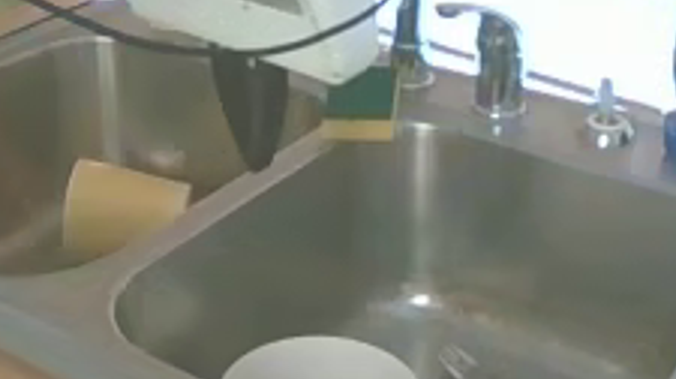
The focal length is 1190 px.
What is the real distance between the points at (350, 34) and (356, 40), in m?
0.007
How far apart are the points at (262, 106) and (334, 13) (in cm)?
12.0
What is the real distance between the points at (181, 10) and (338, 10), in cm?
14.2
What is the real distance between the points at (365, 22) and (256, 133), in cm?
13.3
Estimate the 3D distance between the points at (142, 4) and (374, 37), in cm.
18.6
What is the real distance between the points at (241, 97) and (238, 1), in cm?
8.0
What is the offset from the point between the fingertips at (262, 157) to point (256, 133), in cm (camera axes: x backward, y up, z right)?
2.7, 1.7, -0.2
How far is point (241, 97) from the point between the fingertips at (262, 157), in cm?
5.3
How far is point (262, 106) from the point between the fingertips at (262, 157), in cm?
5.4
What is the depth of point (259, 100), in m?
0.776
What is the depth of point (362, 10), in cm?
70.2
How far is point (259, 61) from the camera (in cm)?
75.9
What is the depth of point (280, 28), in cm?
71.9
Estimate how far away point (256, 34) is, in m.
0.737
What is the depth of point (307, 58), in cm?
71.3
